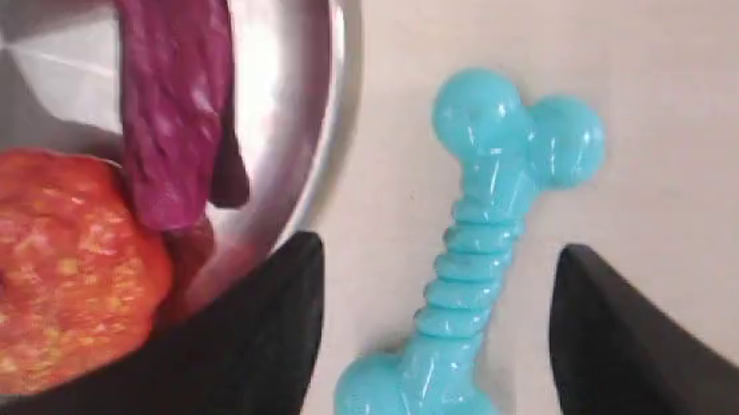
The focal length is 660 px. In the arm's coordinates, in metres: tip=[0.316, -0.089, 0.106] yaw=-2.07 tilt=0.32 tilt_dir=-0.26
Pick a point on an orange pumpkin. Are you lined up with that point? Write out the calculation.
Orange pumpkin: at (60, 276)
Going straight down, the gripper lands at: (449, 195)
Error right in the picture: about -0.117 m
Error up in the picture: about -0.021 m
Picture right, in the arm's axes = (cos(yaw), sin(yaw)) = (cos(-2.07), sin(-2.07)) = (-0.479, -0.878)
Picture up, in the arm's axes = (-sin(yaw), cos(yaw)) = (0.878, -0.479)
Move = error right * picture right + error up * picture up = -0.117 * (-0.479, -0.878) + (-0.021) * (0.878, -0.479) = (0.038, 0.113) m
New position = tip + move = (0.316, -0.089) + (0.038, 0.113) = (0.354, 0.024) m
Distance to move = sqrt(0.038^2 + 0.113^2) = 0.119 m
Lined up (within 0.02 m)? 0.119 >= 0.02, so no
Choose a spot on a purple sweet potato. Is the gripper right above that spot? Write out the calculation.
Purple sweet potato: at (162, 54)
Going straight down, the gripper lands at: (449, 195)
Error right in the picture: about -0.095 m
Error up in the picture: about 0.049 m
Picture right, in the arm's axes = (cos(yaw), sin(yaw)) = (cos(-2.07), sin(-2.07)) = (-0.479, -0.878)
Picture up, in the arm's axes = (-sin(yaw), cos(yaw)) = (0.878, -0.479)
Move = error right * picture right + error up * picture up = -0.095 * (-0.479, -0.878) + 0.049 * (0.878, -0.479) = (0.089, 0.060) m
New position = tip + move = (0.316, -0.089) + (0.089, 0.060) = (0.405, -0.029) m
Distance to move = sqrt(0.089^2 + 0.060^2) = 0.107 m
Lined up (within 0.02 m)? 0.107 >= 0.02, so no
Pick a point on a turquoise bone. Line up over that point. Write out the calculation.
Turquoise bone: at (470, 276)
Going straight down, the gripper lands at: (449, 195)
Error right in the picture: about 0.009 m
Error up in the picture: about -0.025 m
Picture right, in the arm's axes = (cos(yaw), sin(yaw)) = (cos(-2.07), sin(-2.07)) = (-0.479, -0.878)
Picture up, in the arm's axes = (-sin(yaw), cos(yaw)) = (0.878, -0.479)
Move = error right * picture right + error up * picture up = 0.009 * (-0.479, -0.878) + (-0.025) * (0.878, -0.479) = (-0.026, 0.004) m
New position = tip + move = (0.316, -0.089) + (-0.026, 0.004) = (0.290, -0.085) m
Distance to move = sqrt((-0.026)^2 + 0.004^2) = 0.026 m
Lined up before the move (within 0.02 m)? 0.026 >= 0.02, so no
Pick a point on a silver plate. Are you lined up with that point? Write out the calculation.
Silver plate: at (327, 27)
Going straight down, the gripper lands at: (449, 195)
Error right in the picture: about -0.047 m
Error up in the picture: about 0.062 m
Picture right, in the arm's axes = (cos(yaw), sin(yaw)) = (cos(-2.07), sin(-2.07)) = (-0.479, -0.878)
Picture up, in the arm's axes = (-sin(yaw), cos(yaw)) = (0.878, -0.479)
Move = error right * picture right + error up * picture up = -0.047 * (-0.479, -0.878) + 0.062 * (0.878, -0.479) = (0.077, 0.012) m
New position = tip + move = (0.316, -0.089) + (0.077, 0.012) = (0.393, -0.077) m
Distance to move = sqrt(0.077^2 + 0.012^2) = 0.078 m
Lined up (within 0.02 m)? 0.078 >= 0.02, so no
